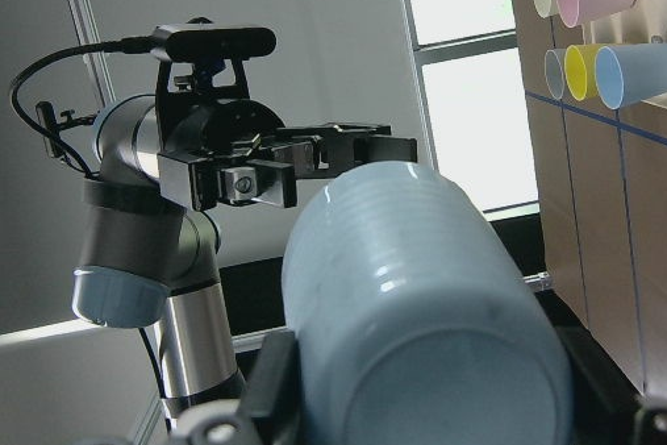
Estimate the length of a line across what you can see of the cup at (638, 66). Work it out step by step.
True span ≈ 6.3 cm
Edges: (631, 45), (648, 96)
Apparent span = sqrt((648 - 631)^2 + (96 - 45)^2) = 54 px
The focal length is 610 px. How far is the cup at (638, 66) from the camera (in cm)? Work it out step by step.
Distance = focal length * true span / apparent span = 610 * 6.3 / 54 = 71.2 cm
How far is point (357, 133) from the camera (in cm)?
38.6
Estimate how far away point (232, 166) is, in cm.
32.6
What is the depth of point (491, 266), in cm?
13.4
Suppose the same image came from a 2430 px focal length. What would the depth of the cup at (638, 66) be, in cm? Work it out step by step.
Distance = focal length * true span / apparent span = 2430 * 6.3 / 54 = 283.5 cm
